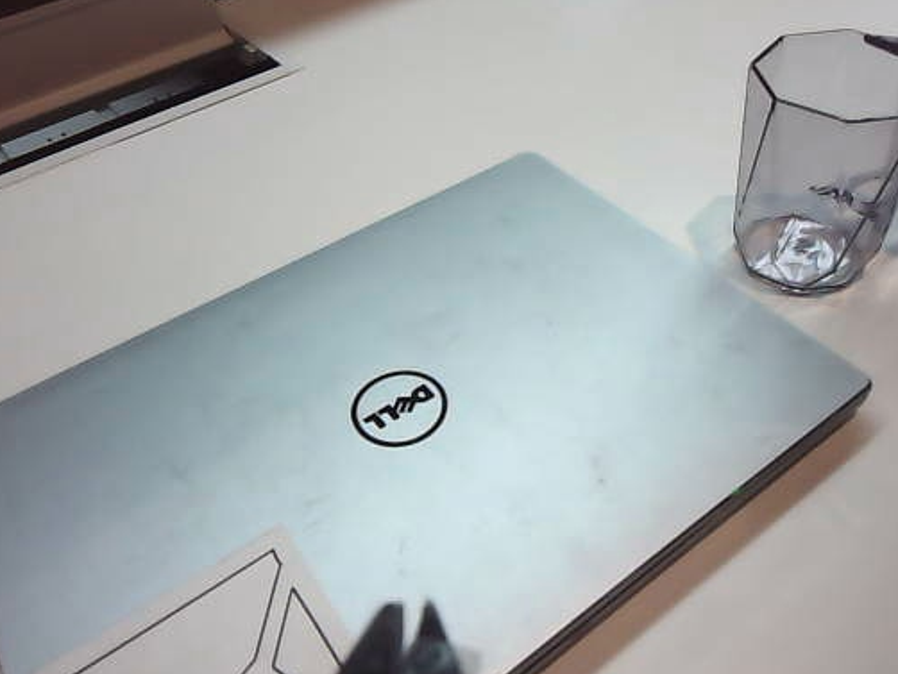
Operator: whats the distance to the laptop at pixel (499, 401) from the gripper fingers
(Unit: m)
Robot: 0.242 meters.
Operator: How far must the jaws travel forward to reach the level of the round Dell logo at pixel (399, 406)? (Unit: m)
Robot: 0.211 meters.
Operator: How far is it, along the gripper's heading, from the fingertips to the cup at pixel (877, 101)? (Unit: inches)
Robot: 12.3 inches.
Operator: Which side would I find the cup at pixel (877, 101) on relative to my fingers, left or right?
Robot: Right.
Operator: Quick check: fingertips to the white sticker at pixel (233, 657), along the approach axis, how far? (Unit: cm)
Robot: 11.3 centimeters.
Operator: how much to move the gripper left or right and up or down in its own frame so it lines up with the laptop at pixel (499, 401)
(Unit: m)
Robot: Right by 0.012 meters, down by 0.117 meters.
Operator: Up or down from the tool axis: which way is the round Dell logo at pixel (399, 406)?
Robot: Down.
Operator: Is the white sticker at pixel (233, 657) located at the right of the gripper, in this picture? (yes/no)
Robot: No.
